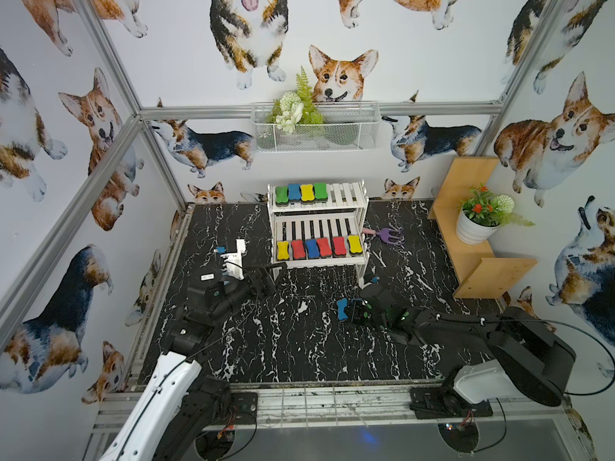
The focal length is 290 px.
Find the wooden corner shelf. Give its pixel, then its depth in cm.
(479, 274), 83.1 cm
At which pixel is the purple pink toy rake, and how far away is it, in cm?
(386, 233), 113.1 cm
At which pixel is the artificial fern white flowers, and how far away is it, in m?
(292, 109), 0.806 m
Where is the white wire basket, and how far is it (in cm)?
(343, 121), 95.5 cm
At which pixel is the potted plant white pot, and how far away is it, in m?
(482, 212), 0.901 m
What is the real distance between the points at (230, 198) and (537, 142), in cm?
110.5
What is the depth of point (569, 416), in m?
0.740
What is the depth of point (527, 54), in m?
0.830
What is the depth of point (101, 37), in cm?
76.2
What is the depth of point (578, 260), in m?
0.722
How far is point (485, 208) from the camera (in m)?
0.901
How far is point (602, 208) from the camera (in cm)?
66.3
